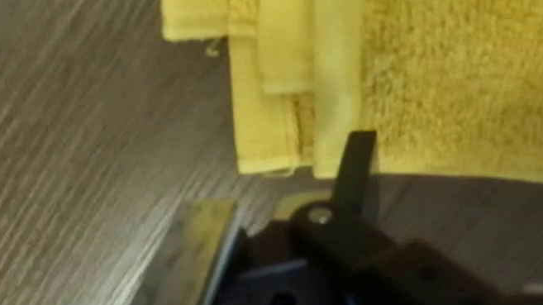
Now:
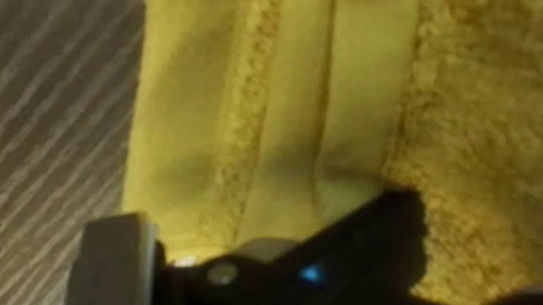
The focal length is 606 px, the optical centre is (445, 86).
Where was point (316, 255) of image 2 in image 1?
on the gripper
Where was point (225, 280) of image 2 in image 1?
on the gripper
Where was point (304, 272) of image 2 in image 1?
on the gripper
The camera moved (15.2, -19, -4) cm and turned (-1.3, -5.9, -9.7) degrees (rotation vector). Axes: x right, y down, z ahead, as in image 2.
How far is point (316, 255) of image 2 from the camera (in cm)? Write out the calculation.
Match in image 1: it moves with the camera, so can't triangulate
Depth by eye ≈ 10.5 cm
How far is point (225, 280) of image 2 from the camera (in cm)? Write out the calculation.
Match in image 1: it moves with the camera, so can't triangulate
Depth by eye ≈ 9.3 cm
